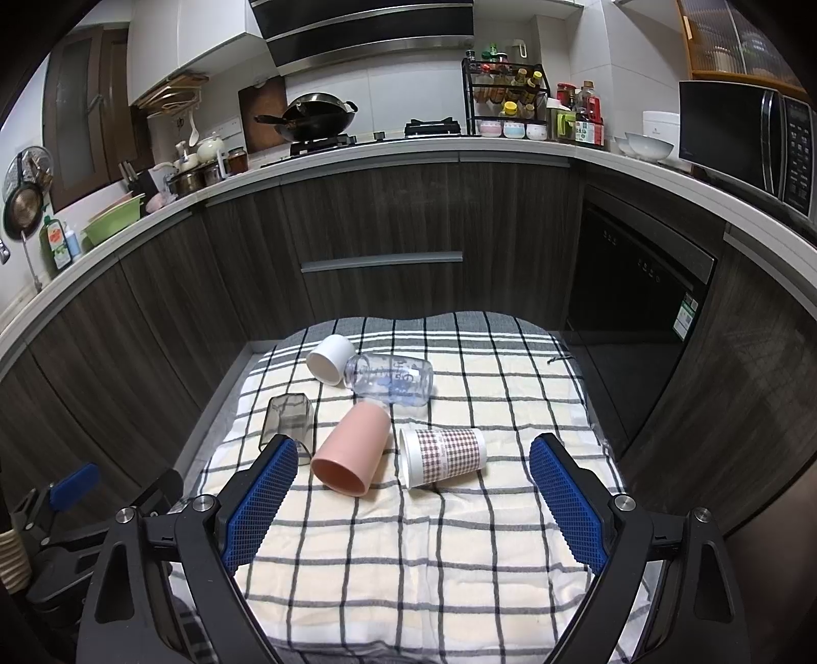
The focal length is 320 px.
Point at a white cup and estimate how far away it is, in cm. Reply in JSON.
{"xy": [331, 359], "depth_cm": 46.7}
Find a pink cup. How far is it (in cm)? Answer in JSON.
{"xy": [354, 450], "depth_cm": 33.2}
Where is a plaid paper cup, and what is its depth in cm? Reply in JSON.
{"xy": [443, 456], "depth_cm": 32.8}
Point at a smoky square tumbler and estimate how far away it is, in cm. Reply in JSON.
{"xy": [289, 422], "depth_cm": 42.9}
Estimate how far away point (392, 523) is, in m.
0.316
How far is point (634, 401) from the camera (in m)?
0.625
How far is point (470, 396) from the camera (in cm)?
46.3
